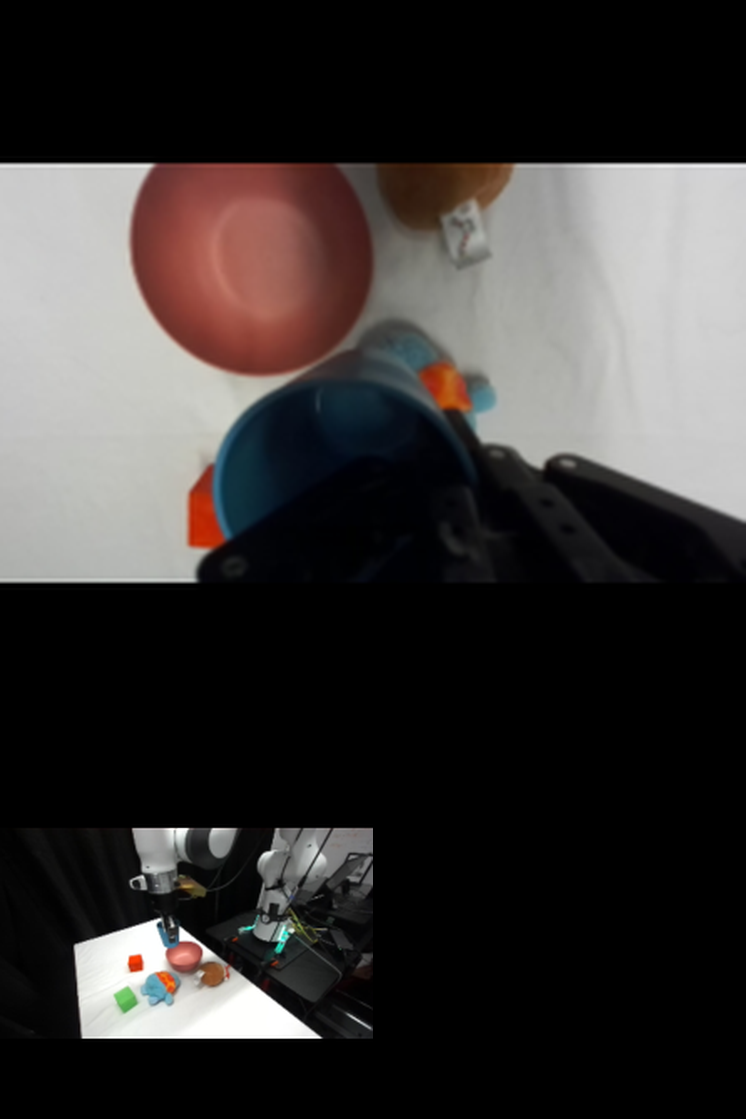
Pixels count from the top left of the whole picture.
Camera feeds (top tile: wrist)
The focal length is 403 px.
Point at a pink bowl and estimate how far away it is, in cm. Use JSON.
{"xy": [251, 264], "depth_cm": 34.4}
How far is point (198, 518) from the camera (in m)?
0.36
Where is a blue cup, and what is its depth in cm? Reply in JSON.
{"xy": [324, 454], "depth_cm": 17.7}
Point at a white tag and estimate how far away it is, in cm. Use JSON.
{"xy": [468, 231], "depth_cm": 27.9}
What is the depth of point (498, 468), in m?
0.11
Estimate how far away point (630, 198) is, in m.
0.33
